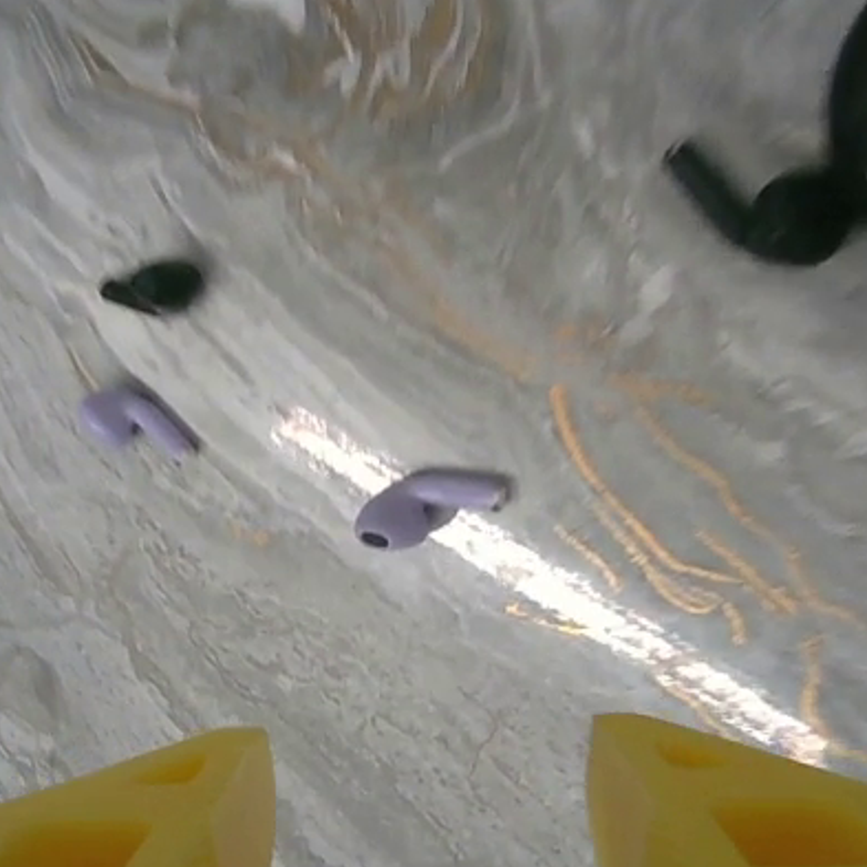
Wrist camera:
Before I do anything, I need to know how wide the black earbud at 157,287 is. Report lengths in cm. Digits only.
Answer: 1.3
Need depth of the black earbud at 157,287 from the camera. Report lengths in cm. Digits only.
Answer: 19.8
